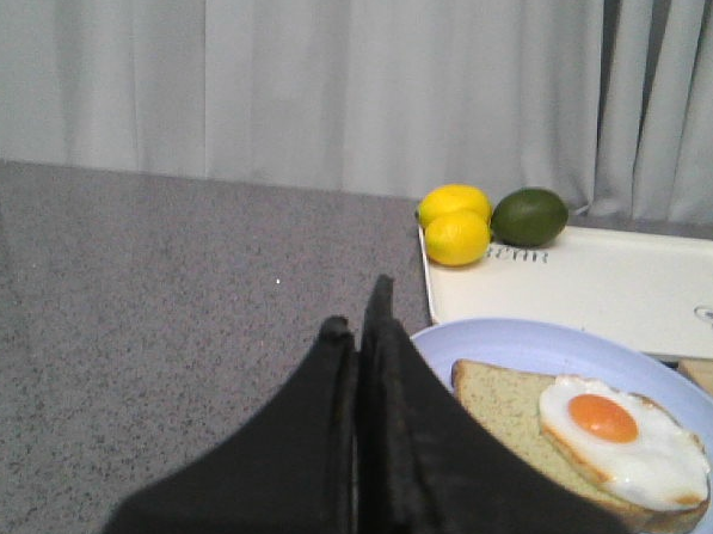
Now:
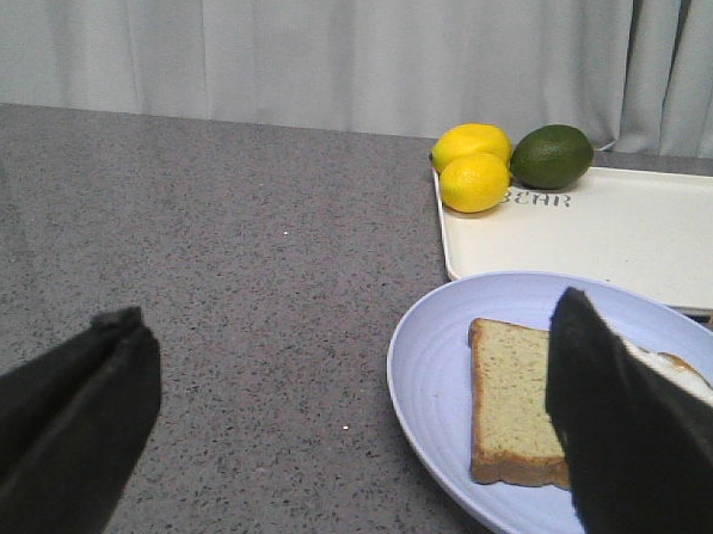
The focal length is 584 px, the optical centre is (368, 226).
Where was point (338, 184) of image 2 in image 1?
[328, 239]
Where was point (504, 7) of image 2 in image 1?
[483, 81]
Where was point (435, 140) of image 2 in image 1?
[420, 199]
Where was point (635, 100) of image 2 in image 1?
[607, 167]
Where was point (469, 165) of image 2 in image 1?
[452, 222]
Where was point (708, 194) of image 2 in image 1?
[677, 254]
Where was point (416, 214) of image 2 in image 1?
[402, 267]
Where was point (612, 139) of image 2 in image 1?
[586, 202]
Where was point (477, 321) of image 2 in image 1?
[459, 363]
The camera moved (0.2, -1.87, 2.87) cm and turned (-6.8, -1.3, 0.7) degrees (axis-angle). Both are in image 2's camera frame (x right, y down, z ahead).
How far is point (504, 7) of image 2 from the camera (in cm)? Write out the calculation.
Same point in image 1: (483, 81)
Lens distortion: small
Corrected for the turn = (483, 81) rotated by (6.8, 1.3, -0.7) degrees = (499, 2)
Shift in x = 499 − 504 = -5 px, too small to triangulate
Depth by eye ≈ 68.8 cm
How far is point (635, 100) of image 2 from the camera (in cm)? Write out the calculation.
Same point in image 1: (607, 167)
Lens distortion: small
Corrected for the turn = (607, 167) rotated by (6.8, 1.3, -0.7) degrees = (626, 92)
Shift in x = 626 − 635 = -9 px, too small to triangulate
Depth by eye ≈ 72.7 cm
